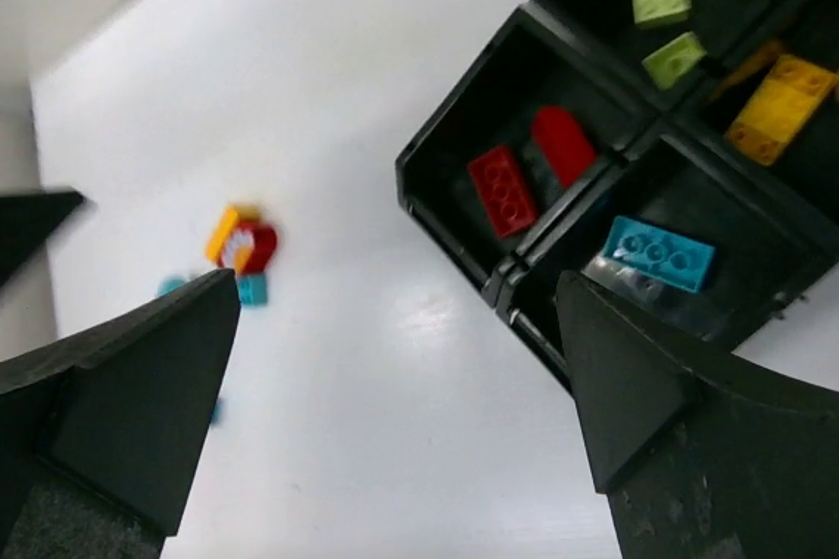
> As a diptych made by cutting this image in two, which panel omits the yellow studded plastic brick at <795, 86>, right or left?
left
> Gripper's leading side when heading for the yellow studded plastic brick at <795, 86>, camera view: left or right?
right
